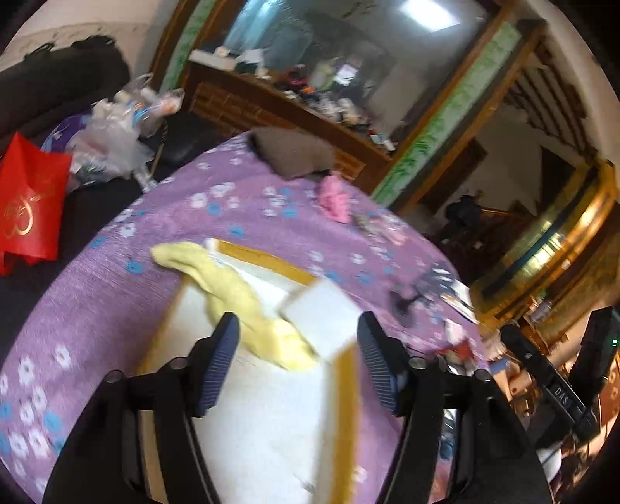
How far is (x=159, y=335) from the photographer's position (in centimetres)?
15.5

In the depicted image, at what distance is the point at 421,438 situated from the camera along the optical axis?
0.042 metres

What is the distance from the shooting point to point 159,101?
0.708 m

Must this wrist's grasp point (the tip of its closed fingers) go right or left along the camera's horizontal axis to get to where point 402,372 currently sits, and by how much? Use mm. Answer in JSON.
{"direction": "right", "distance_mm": 35}

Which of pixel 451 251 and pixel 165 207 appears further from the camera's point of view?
pixel 451 251

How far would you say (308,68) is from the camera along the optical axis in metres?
0.983

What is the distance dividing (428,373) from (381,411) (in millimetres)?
247

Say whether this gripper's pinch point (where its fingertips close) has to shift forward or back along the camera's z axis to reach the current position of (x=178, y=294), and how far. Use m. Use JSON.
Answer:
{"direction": "forward", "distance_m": 0.058}

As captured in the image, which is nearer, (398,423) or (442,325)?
(398,423)

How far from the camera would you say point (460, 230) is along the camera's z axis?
9.036ft

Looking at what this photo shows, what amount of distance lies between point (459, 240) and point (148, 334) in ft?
11.911

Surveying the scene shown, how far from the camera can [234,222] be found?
1.095ft

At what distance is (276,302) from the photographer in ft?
0.861

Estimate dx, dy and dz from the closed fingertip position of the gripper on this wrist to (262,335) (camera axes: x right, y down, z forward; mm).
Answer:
(-32, 38, 77)

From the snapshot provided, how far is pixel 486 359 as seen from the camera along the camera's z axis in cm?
48.7

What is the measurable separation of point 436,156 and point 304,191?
1.105 meters

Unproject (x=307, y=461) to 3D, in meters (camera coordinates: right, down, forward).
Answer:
(0.009, 0.197, 0.166)

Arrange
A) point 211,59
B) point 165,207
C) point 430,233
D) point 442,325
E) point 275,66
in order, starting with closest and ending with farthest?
point 165,207 < point 442,325 < point 211,59 < point 275,66 < point 430,233

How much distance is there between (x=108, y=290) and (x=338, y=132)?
1.107 metres

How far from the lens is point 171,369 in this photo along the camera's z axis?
2.66 inches

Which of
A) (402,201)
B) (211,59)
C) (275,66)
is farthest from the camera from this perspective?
(402,201)

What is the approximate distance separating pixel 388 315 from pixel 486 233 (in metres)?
3.483

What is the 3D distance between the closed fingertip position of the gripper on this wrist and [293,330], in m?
0.126

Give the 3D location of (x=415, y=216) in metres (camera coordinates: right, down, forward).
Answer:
(1.974, -0.654, 3.619)

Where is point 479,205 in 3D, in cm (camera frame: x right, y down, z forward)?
(250.9, -68.9, 254.3)

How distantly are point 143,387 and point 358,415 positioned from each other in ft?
0.638

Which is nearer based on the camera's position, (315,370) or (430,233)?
(315,370)
